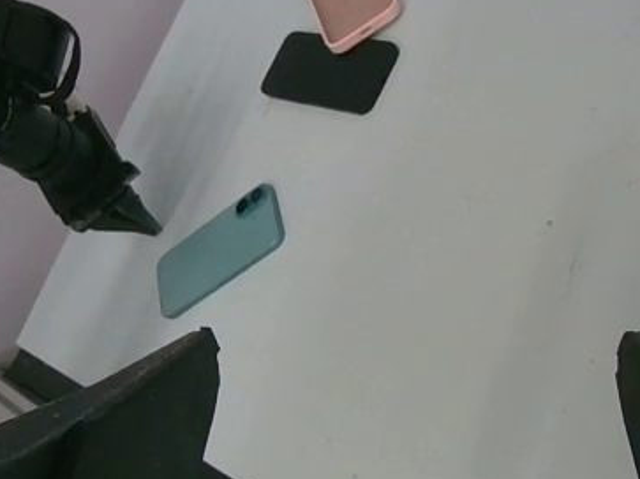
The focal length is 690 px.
<question>In the actual world, the surface at column 446, row 312 is how far from the surface at column 625, row 213? No need to be exact. Tell me briefly.</question>
<answer>Roughly 13 centimeters.</answer>
<question>In the actual world, the surface at column 268, row 416 is how far from the surface at column 633, row 199? No need to be exact. Tell me briefly.</question>
<answer>Roughly 31 centimeters.</answer>
<question>In the actual world, the surface at column 589, row 169 is how far from the surface at column 416, row 131? No need to be exact. Tell me briefly.</question>
<answer>Roughly 16 centimeters.</answer>
